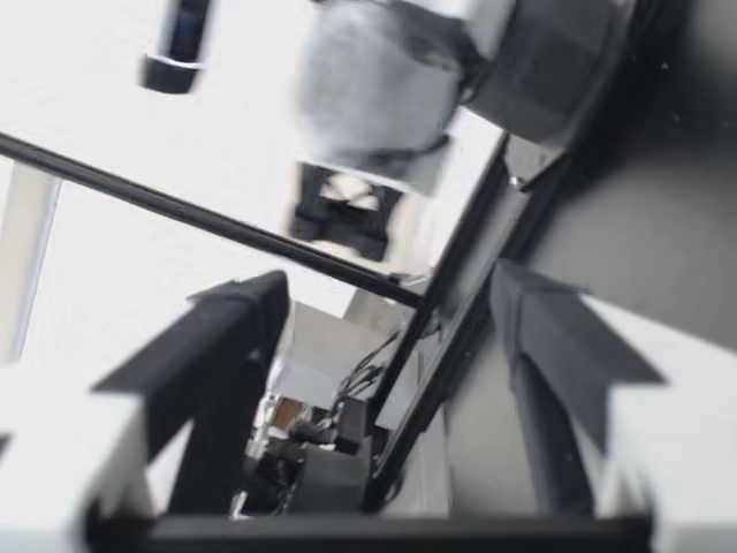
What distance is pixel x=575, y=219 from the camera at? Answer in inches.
21.9
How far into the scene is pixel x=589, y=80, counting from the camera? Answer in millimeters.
551
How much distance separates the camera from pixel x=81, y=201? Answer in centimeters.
220.9
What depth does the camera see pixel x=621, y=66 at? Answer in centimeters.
51.9
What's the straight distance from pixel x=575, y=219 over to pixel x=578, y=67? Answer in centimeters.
11.5
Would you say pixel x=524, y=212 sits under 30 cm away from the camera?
no
